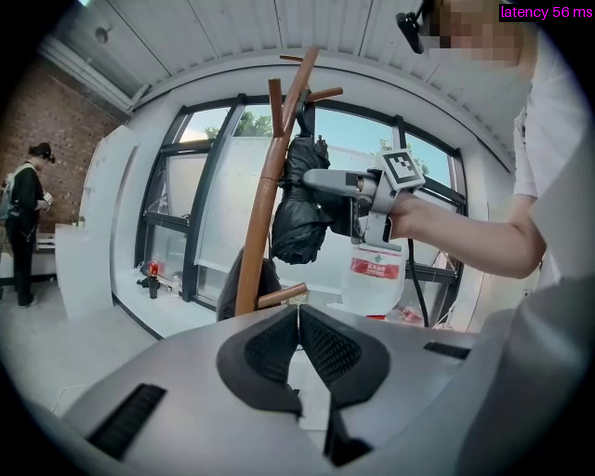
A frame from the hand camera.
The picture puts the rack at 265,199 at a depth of 199 millimetres.
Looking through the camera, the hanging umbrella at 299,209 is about 200 millimetres away.
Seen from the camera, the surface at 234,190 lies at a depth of 1113 millimetres.
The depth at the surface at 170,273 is 1189 millimetres.
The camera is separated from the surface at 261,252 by 205 millimetres.
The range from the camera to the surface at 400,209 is 178 millimetres.
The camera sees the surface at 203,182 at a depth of 1038 millimetres.
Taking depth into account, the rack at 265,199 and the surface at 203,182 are 1213 millimetres apart.
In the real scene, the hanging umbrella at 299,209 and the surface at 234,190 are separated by 1121 millimetres, point to point.
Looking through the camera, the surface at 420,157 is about 1077 millimetres away.
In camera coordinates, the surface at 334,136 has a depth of 1114 millimetres.
